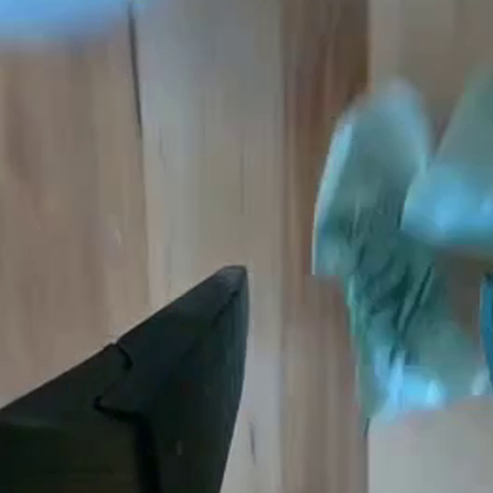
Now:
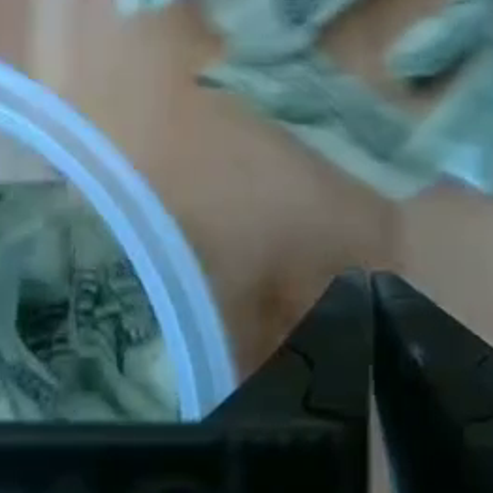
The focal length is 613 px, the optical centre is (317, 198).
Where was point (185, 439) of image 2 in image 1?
on the gripper
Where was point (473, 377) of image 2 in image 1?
on the gripper
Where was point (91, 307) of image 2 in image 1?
out of view
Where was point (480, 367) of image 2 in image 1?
on the gripper
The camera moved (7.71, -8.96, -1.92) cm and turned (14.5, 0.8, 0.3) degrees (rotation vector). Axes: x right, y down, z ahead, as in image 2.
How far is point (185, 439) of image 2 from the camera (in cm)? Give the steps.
Same point in image 1: it moves with the camera, so can't triangulate
Estimated depth ~ 3.5 cm
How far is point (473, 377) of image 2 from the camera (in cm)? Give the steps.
Same point in image 1: it moves with the camera, so can't triangulate
Estimated depth ~ 6.8 cm
